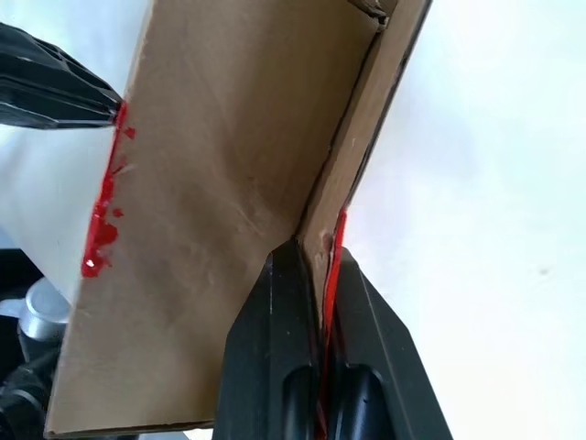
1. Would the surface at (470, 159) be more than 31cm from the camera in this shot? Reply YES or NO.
NO.
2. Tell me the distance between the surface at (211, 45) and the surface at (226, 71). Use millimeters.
8mm.
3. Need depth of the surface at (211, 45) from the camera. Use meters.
0.099m.
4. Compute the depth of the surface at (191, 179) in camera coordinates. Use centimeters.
10.3cm.
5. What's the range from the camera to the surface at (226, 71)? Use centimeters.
10.4cm.
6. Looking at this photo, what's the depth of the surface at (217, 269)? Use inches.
4.2in.
